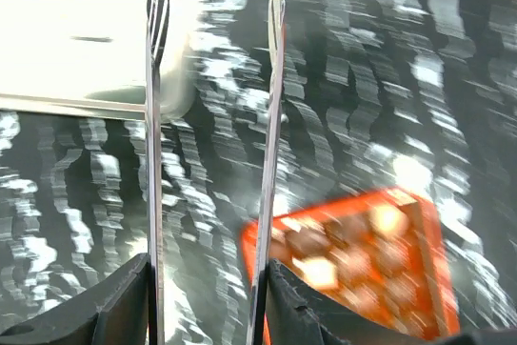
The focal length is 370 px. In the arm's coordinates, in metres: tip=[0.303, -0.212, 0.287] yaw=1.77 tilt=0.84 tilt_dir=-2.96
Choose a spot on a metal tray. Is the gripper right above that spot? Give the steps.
Metal tray: at (56, 51)
Where the gripper would land: (208, 228)
Offset right in the picture ≈ -0.172 m
Offset up in the picture ≈ 0.197 m
Picture right, in the arm's axes = (cos(yaw), sin(yaw)) = (cos(1.77), sin(1.77)) = (-0.198, 0.980)
Picture up, in the arm's axes = (-sin(yaw), cos(yaw)) = (-0.980, -0.198)
Move = offset right × picture right + offset up × picture up = -0.172 × (-0.198, 0.980) + 0.197 × (-0.980, -0.198) = (-0.159, -0.208) m
Goal = tip + move = (0.303, -0.212) + (-0.159, -0.208) = (0.144, -0.420) m
Length of the move = √((-0.159)² + (-0.208)²) = 0.262 m
Lined up (within 0.02 m)? 0.262 ≥ 0.02, so no
